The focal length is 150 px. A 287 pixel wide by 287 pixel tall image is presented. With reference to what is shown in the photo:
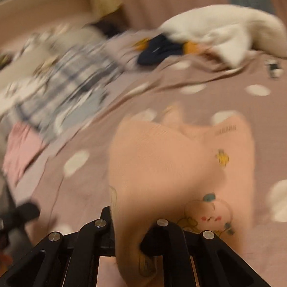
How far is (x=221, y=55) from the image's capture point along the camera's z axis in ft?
1.279

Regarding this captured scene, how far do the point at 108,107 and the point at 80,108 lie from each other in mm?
156

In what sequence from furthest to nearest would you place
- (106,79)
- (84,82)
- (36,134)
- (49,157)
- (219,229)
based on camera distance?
(106,79), (84,82), (36,134), (49,157), (219,229)

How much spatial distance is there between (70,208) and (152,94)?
0.339 meters

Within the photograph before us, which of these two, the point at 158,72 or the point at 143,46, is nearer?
the point at 158,72

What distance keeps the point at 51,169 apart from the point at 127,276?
31.7 cm

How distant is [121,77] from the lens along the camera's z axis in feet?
2.268

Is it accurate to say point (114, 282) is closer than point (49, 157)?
Yes

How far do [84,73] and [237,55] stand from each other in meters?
0.601

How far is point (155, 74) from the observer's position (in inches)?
18.42

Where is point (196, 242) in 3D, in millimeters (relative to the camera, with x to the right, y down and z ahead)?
(31, 53, 66)

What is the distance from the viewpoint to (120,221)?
76mm

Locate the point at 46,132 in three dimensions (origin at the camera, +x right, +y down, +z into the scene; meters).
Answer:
(-0.334, -0.044, 0.444)

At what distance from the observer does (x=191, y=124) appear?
258 mm

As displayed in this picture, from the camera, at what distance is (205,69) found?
16.39 inches

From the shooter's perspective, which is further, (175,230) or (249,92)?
(249,92)

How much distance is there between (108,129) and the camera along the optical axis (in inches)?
13.39

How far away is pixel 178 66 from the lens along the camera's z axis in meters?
0.420

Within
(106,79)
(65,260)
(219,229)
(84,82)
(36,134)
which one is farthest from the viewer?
(106,79)

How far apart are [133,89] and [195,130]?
10.63 inches

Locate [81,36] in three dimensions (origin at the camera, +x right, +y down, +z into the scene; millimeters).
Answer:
(-412, -781, 810)

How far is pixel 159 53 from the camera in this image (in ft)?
1.787

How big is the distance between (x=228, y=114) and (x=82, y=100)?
0.501 m
